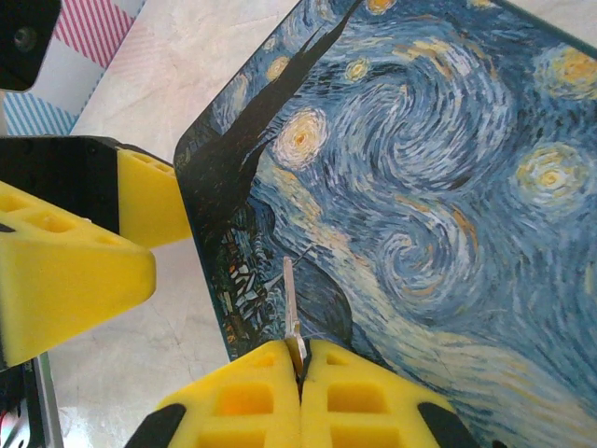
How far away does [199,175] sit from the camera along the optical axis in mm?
162

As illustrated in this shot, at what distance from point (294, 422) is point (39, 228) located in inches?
3.36

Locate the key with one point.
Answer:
(290,309)

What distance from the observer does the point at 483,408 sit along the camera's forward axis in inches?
2.96

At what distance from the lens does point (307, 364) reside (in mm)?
78

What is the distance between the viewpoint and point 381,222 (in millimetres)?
102

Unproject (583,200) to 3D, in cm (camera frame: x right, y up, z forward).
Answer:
(6.0, 0.5, 7.5)

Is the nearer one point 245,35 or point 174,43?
point 245,35

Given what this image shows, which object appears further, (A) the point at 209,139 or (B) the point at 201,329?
(B) the point at 201,329

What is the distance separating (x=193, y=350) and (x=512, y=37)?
0.761ft

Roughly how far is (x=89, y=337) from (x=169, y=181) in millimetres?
223

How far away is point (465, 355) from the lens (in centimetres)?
8.0

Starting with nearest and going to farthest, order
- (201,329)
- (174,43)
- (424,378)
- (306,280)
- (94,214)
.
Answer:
(424,378)
(306,280)
(94,214)
(201,329)
(174,43)

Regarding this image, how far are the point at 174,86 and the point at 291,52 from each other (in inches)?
10.30

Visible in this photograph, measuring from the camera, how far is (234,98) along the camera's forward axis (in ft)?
0.53

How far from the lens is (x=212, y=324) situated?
0.24 metres

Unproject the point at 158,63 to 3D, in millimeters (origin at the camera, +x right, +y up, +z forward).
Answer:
(-154, 182, 411)

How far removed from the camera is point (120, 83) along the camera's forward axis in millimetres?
466
